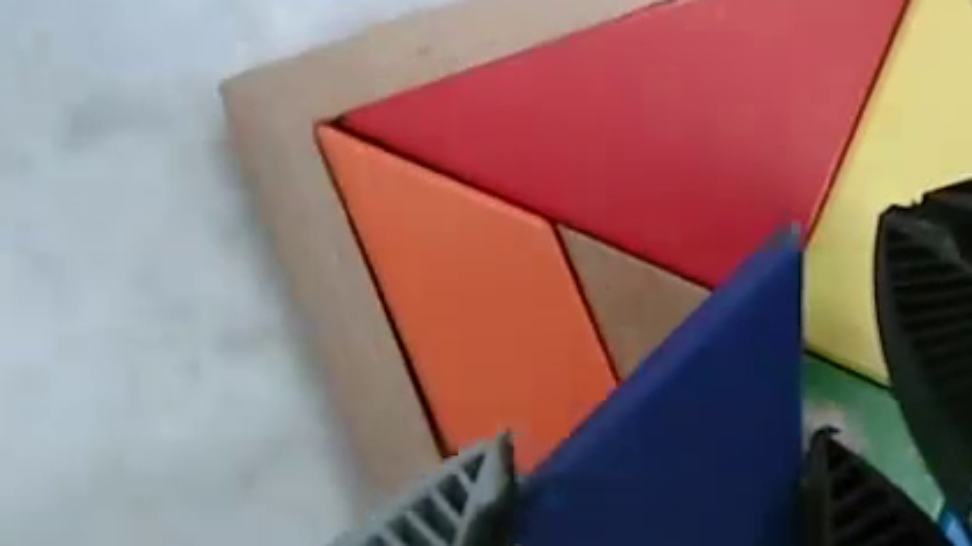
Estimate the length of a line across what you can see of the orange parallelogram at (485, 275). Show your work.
Physical size ≈ 2.7 cm
Edges: (388, 315), (560, 245)
Size in pixels = √((560 − 388)² + (315 − 245)²) = 186 px
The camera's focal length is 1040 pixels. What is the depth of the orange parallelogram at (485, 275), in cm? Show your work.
Distance = focal length × physical size / size in pixels = 1040 × 2.7 / 186 = 15.1 cm
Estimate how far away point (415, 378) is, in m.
0.153
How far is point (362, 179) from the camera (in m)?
0.149
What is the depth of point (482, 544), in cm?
10.8
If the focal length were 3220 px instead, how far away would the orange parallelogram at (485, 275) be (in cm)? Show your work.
Distance = focal length × physical size / size in pixels = 3220 × 2.7 / 186 = 46.7 cm
